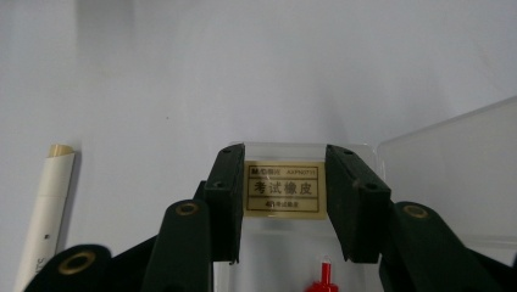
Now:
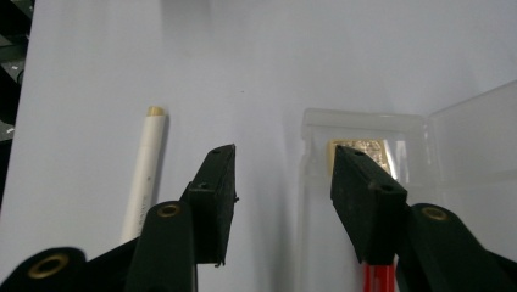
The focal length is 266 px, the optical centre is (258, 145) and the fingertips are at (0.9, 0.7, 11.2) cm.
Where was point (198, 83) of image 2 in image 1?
[115, 110]
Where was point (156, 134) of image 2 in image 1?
[60, 179]
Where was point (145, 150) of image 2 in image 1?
[44, 201]
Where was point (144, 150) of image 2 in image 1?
[42, 201]
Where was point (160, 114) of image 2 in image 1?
[66, 154]
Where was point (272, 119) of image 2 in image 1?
[201, 153]
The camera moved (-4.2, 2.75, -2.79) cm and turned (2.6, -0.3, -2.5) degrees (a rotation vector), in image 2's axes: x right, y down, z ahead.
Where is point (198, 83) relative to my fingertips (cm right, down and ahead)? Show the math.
Match in image 1: (115, 110)
Lens distortion: small
With the camera's turn undone = (115, 110) rotated by (-2.6, 0.3, 2.5) degrees = (119, 116)
Parallax in x = 119 - 198 = -79 px
Pixels from centre = 119 - 258 = -139 px
Depth = (focal length * move right - pixels from centre * move ahead) / parallax = (266 * (-4.2) - (-139) * (-2.79)) / (-79) = (-1117.2 - 387.81) / (-79) = -1505.01 / (-79) = 19.1 cm
Right of the camera = (x - centre x) * depth / focal length = (198 - 258) * 19.1 / 266 = -4.3 cm
Down from the camera = (y - centre y) * depth / focal length = (83 - 145) * 19.1 / 266 = -4.5 cm
From the fingertips = (right, down, depth) - fingertips = (-4.3, -4.5, 19.1) - (0.9, 0.7, 11.2) = (-5.2, -5.2, 7.9) cm
Between the fingers? no
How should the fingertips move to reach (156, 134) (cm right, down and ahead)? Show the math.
Match in image 1: (60, 179)
Lens distortion: small
With the camera's turn undone = (60, 179) rotated by (-2.6, 0.3, 2.5) degrees = (59, 182)
Parallax in x = 59 - 156 = -97 px
Pixels from centre = 59 - 258 = -199 px
Depth = (focal length * move right - pixels from centre * move ahead) / parallax = (266 * (-4.2) - (-199) * (-2.79)) / (-97) = (-1117.2 - 555.21) / (-97) = -1672.41 / (-97) = 17.2 cm
Right of the camera = (x - centre x) * depth / focal length = (156 - 258) * 17.2 / 266 = -6.6 cm
Down from the camera = (y - centre y) * depth / focal length = (134 - 145) * 17.2 / 266 = -0.7 cm
From the fingertips = (right, down, depth) - fingertips = (-6.6, -0.7, 17.2) - (0.9, 0.7, 11.2) = (-7.5, -1.4, 6.0) cm
Between the fingers? no
